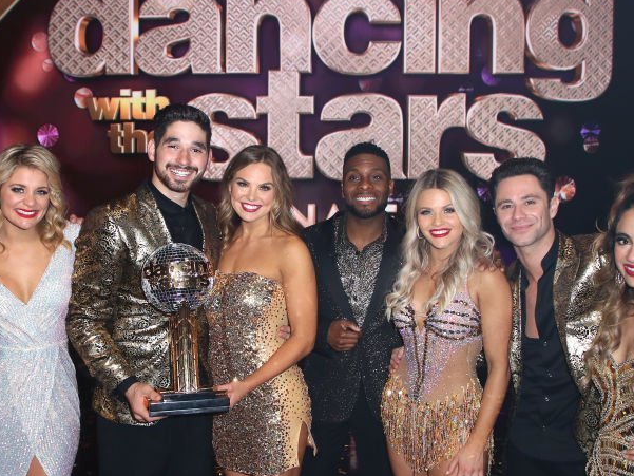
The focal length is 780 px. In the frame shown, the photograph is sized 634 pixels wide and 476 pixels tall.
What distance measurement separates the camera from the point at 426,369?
8.56ft

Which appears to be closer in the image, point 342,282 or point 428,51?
point 342,282

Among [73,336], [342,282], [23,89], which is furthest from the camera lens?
[23,89]

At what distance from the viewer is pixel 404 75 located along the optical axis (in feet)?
23.9

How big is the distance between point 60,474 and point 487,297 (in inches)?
58.2

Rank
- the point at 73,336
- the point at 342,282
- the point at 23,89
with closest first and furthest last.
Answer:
the point at 73,336, the point at 342,282, the point at 23,89

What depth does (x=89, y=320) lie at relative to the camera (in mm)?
2497

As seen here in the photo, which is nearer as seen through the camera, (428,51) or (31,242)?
(31,242)

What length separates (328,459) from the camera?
3.10 m

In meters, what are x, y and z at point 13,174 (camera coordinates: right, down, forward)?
(-0.96, -0.20, 2.41)

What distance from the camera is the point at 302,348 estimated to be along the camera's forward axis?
2.62m

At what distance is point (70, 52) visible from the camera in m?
7.11

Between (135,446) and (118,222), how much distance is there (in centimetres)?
75

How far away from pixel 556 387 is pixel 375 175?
1.28m

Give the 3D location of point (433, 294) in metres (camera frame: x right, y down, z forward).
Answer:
(0.38, 0.19, 2.62)

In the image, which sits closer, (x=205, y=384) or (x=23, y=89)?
(x=205, y=384)

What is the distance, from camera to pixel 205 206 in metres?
2.82

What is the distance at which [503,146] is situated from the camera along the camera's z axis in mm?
7255

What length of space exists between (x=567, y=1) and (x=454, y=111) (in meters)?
1.38

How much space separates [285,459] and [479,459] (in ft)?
2.07

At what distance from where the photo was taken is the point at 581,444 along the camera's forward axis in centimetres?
236

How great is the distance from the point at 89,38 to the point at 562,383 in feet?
19.7

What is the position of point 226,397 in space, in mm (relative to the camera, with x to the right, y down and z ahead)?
(-282, 495, 2401)
